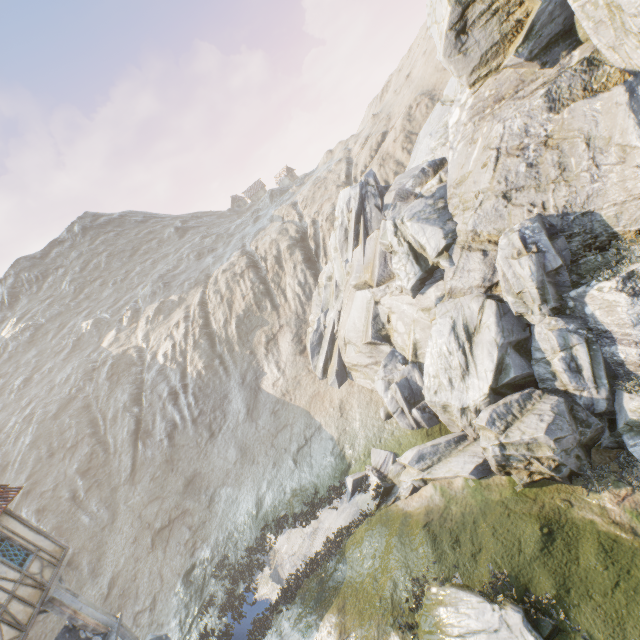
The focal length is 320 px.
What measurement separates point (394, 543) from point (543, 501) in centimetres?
613

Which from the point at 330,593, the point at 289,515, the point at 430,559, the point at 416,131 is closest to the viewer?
the point at 430,559

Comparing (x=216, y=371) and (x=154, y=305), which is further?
(x=154, y=305)

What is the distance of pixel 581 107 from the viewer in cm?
1259

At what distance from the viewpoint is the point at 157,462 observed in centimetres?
3048

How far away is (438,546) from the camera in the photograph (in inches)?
486

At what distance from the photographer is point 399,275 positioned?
2045 cm

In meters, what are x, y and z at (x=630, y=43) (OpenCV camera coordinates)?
(10.84, -9.65, 11.17)

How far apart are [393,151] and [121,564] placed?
150ft

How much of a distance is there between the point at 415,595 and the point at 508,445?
20.9ft

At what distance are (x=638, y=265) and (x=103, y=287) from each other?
8900 cm

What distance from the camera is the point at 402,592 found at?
1198cm

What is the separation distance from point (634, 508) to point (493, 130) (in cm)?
1645

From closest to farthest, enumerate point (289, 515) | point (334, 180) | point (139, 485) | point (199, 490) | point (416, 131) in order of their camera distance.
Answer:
point (289, 515) < point (199, 490) < point (139, 485) < point (416, 131) < point (334, 180)

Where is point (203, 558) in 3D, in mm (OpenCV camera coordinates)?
(-7861, 16094, 21594)

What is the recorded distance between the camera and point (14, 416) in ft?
153

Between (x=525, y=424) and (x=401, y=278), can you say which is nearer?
(x=525, y=424)

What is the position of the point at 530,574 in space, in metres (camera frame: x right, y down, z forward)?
(6.57, 7.95, 9.99)

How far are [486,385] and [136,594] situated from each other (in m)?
26.9

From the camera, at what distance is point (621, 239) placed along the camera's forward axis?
38.7ft

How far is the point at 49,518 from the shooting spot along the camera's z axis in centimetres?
2944

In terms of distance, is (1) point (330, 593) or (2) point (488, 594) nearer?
(2) point (488, 594)

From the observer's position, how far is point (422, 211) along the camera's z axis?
764 inches
